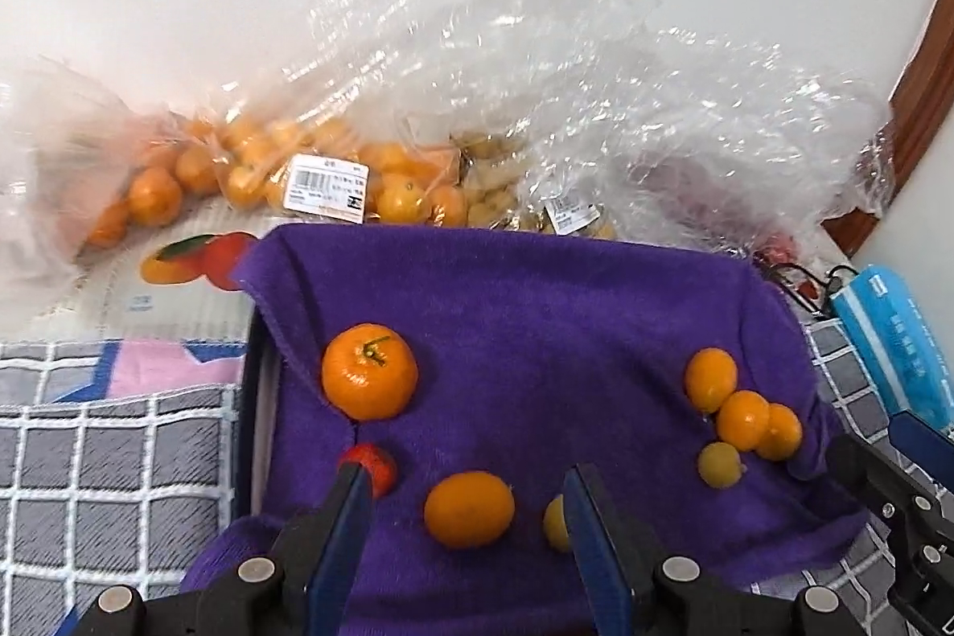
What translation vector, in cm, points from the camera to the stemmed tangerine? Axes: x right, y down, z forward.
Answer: (-4.0, 1.0, 20.3)
